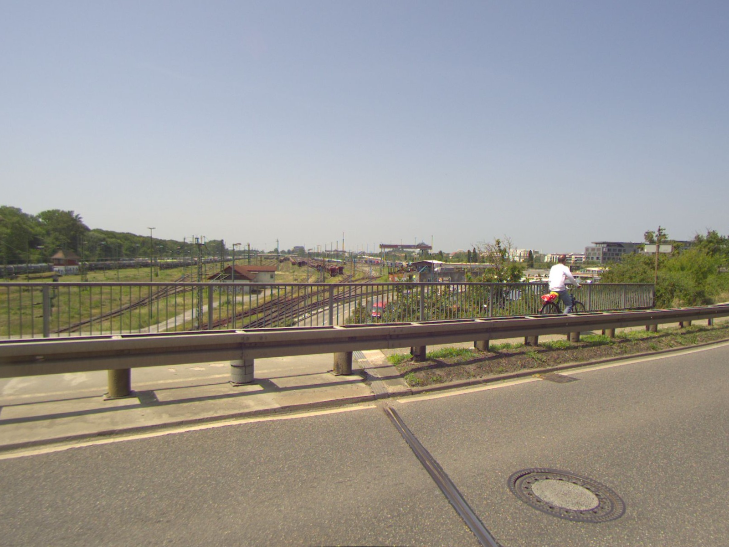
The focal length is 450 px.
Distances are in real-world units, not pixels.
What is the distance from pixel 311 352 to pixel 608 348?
610cm

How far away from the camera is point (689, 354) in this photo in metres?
8.72

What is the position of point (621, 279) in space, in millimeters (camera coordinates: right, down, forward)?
(8939, 189, 15606)

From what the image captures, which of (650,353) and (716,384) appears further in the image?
(650,353)

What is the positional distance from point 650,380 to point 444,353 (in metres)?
2.99

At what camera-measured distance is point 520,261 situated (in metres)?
20.8

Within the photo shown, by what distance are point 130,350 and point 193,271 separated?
4963 centimetres

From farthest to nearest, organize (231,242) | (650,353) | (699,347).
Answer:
(231,242)
(699,347)
(650,353)

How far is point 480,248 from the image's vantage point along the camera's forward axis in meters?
20.3

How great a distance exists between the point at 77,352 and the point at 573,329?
829 cm

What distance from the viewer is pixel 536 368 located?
7.13m

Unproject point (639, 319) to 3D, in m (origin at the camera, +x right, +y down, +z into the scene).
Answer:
(6.10, 0.97, 9.93)

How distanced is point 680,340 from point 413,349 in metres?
7.30

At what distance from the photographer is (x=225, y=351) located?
5.11 m

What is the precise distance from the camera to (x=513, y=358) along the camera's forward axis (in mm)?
7191

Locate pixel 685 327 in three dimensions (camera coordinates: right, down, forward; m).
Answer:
(8.05, 1.30, 11.25)

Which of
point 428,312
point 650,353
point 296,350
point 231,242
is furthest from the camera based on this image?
point 231,242

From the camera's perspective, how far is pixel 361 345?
5.91 metres

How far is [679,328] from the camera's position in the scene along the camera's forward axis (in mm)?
11118

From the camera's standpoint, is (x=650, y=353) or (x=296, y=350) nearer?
(x=296, y=350)

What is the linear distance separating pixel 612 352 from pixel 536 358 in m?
2.14

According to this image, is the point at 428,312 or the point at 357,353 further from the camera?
the point at 428,312

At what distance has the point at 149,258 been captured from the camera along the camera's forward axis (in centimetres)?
6225
